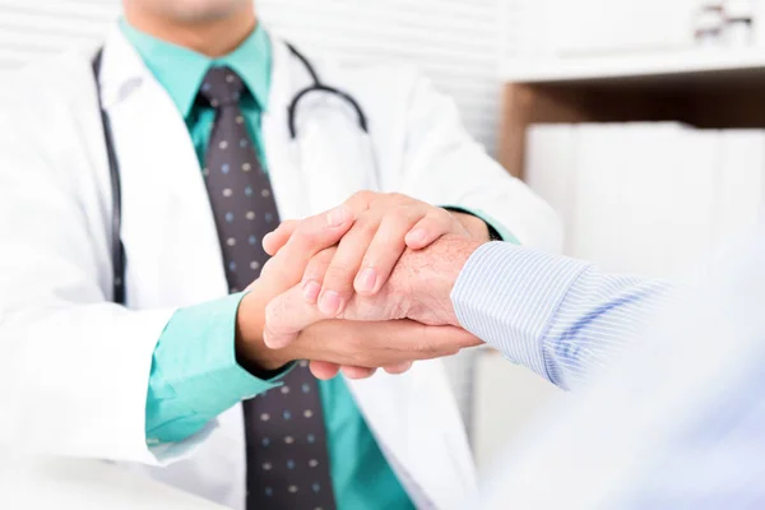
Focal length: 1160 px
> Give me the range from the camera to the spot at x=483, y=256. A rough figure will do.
Somewhere near 0.83 m.
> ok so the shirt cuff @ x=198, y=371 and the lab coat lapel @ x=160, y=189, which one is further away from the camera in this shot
Looks like the lab coat lapel.
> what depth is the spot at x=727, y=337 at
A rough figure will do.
0.47 m from the camera.
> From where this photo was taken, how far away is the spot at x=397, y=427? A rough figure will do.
It's roughly 1.11 m from the lens.
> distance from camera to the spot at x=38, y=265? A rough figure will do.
Around 0.99 m.
